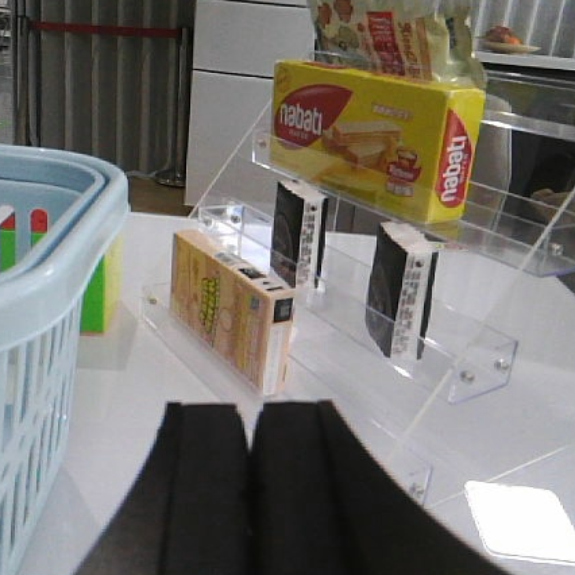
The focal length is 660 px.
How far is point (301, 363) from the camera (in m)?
0.557
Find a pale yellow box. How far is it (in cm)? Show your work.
Pixel: (378, 138)
Edges: (362, 201), (381, 74)
Size in the image = sqrt((381 - 362)^2 + (201 - 74)^2) = 128 px
True size ≈ 9.3 cm
Depth = focal length * true size / size in the image = 660 * 9.3 / 128 = 48.0 cm
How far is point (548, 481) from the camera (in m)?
0.445
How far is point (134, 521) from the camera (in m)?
0.083
